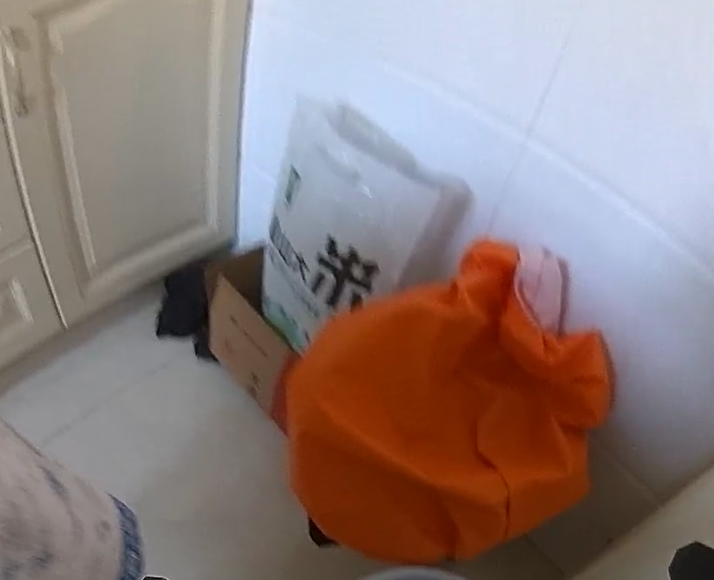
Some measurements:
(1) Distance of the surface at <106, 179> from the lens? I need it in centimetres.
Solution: ~84.4 centimetres
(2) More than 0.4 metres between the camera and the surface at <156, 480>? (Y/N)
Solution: Y
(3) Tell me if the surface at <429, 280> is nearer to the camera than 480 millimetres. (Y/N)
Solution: N
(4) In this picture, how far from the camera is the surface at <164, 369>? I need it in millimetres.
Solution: ~1010 millimetres
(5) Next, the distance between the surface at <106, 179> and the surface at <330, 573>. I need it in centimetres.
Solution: ~74.4 centimetres
